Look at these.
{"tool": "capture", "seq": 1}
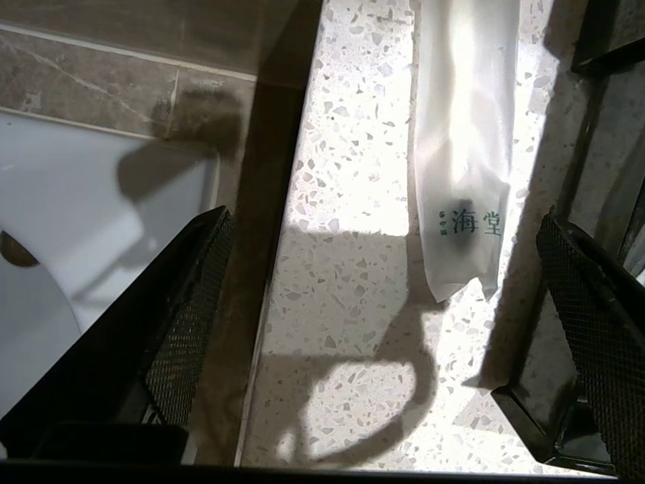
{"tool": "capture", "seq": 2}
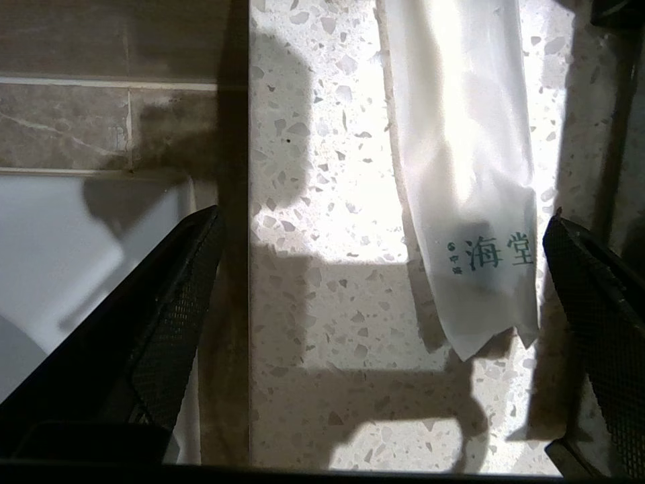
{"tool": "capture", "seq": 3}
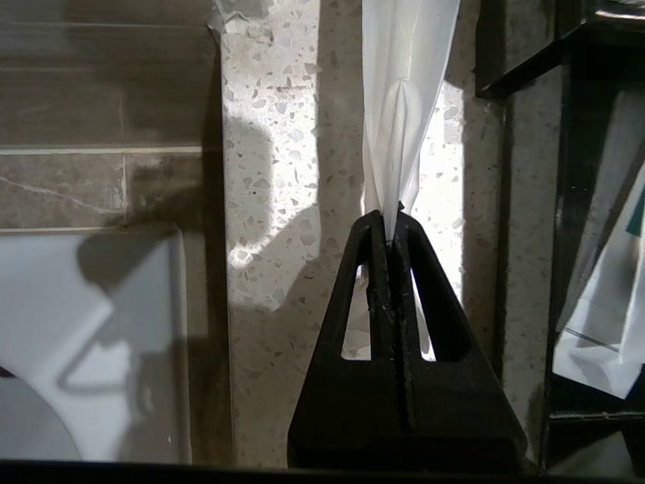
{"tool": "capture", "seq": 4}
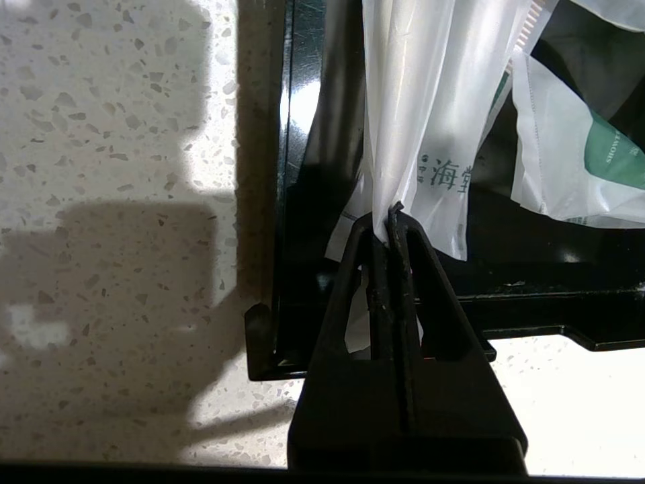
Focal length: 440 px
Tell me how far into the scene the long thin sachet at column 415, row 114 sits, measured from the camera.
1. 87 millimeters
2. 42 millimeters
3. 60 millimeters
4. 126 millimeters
4
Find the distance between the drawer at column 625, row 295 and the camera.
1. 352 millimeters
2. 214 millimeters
2
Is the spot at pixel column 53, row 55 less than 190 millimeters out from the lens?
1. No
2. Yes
2
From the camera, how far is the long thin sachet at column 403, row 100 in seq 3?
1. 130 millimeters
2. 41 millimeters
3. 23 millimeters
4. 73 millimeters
1
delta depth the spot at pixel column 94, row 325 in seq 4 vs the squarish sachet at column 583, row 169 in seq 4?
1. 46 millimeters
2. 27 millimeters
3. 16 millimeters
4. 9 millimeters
2
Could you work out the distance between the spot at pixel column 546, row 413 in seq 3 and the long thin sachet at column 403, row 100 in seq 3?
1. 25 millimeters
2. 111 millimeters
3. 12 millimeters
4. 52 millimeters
2
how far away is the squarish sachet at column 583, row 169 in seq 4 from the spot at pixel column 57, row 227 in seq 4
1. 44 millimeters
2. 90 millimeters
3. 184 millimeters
3
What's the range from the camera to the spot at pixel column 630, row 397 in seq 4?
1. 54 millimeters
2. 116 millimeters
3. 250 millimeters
3
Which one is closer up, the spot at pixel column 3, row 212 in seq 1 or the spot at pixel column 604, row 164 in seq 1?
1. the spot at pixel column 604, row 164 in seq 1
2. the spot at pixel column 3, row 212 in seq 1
1
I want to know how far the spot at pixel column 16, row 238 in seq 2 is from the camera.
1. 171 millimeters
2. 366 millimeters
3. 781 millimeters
2
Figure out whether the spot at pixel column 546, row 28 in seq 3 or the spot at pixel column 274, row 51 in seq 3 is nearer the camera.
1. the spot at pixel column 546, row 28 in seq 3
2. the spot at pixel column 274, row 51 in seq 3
1
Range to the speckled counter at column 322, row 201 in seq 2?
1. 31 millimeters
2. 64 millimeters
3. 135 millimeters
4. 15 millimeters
3
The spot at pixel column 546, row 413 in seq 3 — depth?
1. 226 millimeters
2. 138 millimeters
2
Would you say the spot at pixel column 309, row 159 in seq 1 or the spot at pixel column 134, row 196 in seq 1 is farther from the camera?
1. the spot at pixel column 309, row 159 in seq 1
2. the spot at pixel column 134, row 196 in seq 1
2
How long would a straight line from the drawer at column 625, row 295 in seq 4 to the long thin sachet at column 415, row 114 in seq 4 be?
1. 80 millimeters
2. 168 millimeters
2
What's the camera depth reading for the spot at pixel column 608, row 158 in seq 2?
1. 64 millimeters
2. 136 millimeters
2
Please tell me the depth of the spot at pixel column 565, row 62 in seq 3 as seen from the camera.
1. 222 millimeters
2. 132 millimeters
2
